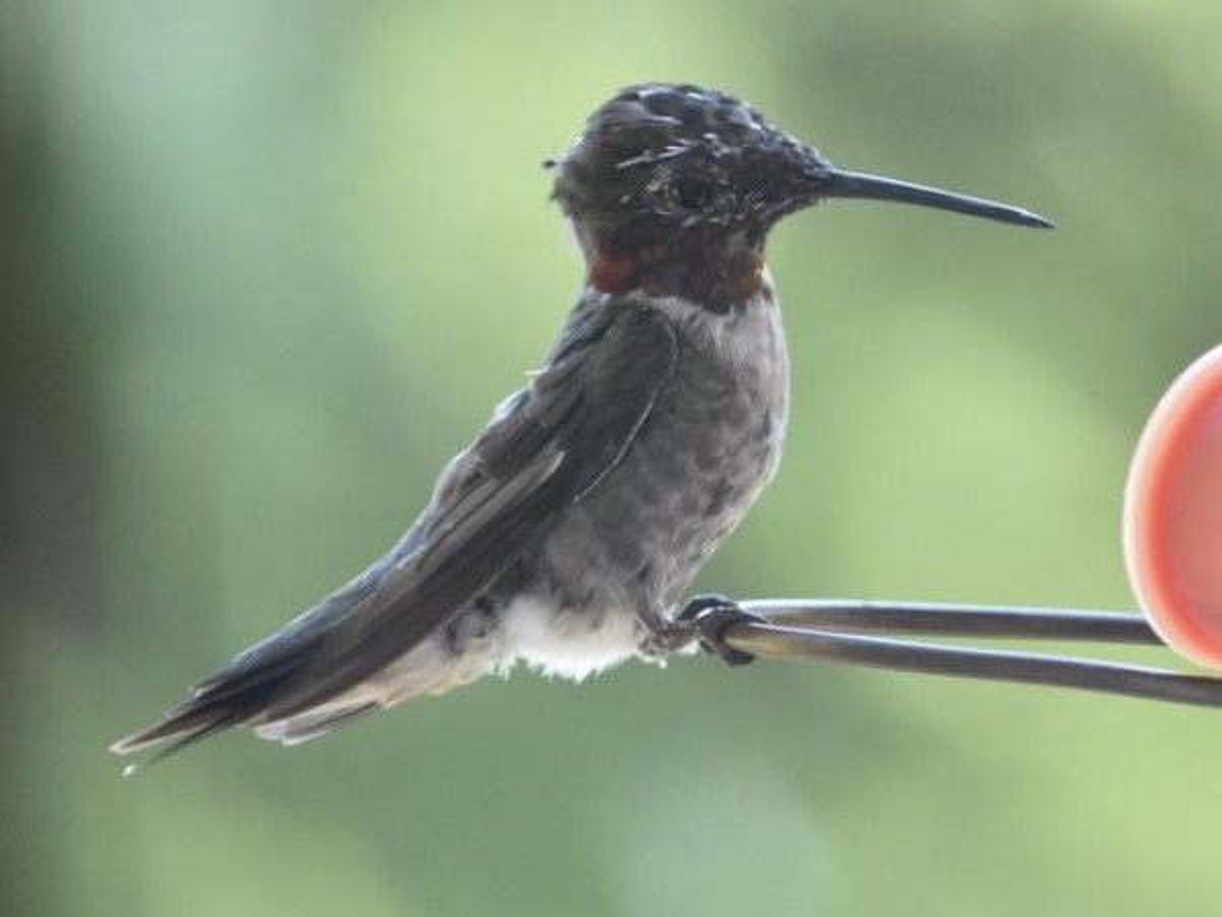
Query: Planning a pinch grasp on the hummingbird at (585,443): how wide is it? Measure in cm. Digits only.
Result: 2.7
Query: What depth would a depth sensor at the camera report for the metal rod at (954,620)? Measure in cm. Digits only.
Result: 16.7
